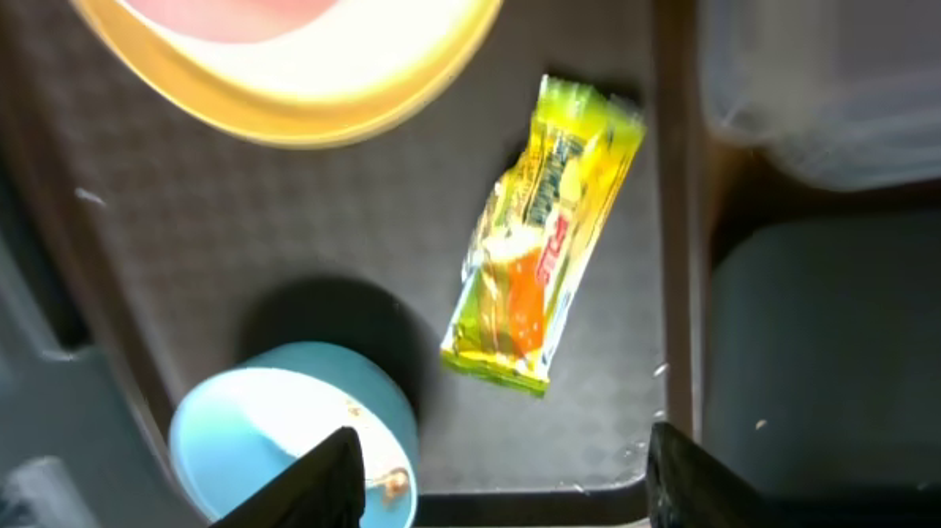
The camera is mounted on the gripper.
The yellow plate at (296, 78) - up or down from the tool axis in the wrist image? up
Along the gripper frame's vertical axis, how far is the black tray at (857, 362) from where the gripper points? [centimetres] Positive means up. -5.6
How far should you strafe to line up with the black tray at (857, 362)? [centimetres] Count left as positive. -16.1
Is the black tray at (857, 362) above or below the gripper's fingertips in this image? Above
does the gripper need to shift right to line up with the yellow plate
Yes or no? No
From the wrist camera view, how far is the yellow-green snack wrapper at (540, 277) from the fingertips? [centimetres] 13.5
